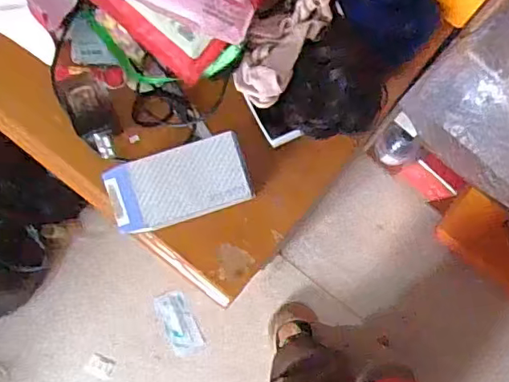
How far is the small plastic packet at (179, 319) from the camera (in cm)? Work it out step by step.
Opposite edges: (165, 293), (191, 353)
True span ≈ 13.9 cm
Apparent span = √((191 - 165)² + (353 - 293)²) = 65 px
Focal length ≈ 530 px
Distance from the camera = focal length · true span / apparent span = 530 · 13.9 / 65 = 113.3 cm
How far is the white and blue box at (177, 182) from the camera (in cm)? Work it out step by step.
Opposite edges: (111, 206), (246, 164)
True span ≈ 12.8 cm
Apparent span = √((246 - 111)² + (206 - 164)²) = 141 px
Distance from the camera = focal length · true span / apparent span = 530 · 12.8 / 141 = 48.1 cm
